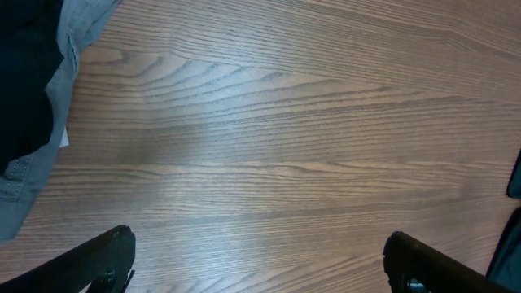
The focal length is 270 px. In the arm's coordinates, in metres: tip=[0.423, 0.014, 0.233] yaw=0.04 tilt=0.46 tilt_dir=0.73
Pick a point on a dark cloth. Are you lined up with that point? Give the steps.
Dark cloth: pixel (31, 57)
Where the gripper would land: (189, 143)
Offset right in the picture ≈ -0.109 m
Offset up in the picture ≈ 0.077 m
Picture right, in the arm's axes = (cos(yaw), sin(yaw)) = (cos(0.04), sin(0.04)) = (0.999, 0.040)
Picture up, in the arm's axes = (-sin(yaw), cos(yaw)) = (-0.040, 0.999)
Move = offset right × picture right + offset up × picture up = -0.109 × (0.999, 0.040) + 0.077 × (-0.040, 0.999) = (-0.112, 0.073) m
Target = tip + move = (0.423, 0.014) + (-0.112, 0.073) = (0.311, 0.087) m
Length of the move = √((-0.112)² + 0.073²) = 0.134 m
Lined up (within 0.02 m)? 0.134 ≥ 0.02, so no
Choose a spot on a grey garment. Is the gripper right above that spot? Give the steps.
Grey garment: pixel (85, 13)
Where the gripper would land: (189, 143)
Offset right in the picture ≈ -0.083 m
Offset up in the picture ≈ 0.120 m
Picture right, in the arm's axes = (cos(yaw), sin(yaw)) = (cos(0.04), sin(0.04)) = (0.999, 0.040)
Picture up, in the arm's axes = (-sin(yaw), cos(yaw)) = (-0.040, 0.999)
Move = offset right × picture right + offset up × picture up = -0.083 × (0.999, 0.040) + 0.120 × (-0.040, 0.999) = (-0.088, 0.117) m
Target = tip + move = (0.423, 0.014) + (-0.088, 0.117) = (0.335, 0.131) m
Length of the move = √((-0.088)² + 0.117²) = 0.146 m
Lined up (within 0.02 m)? 0.146 ≥ 0.02, so no
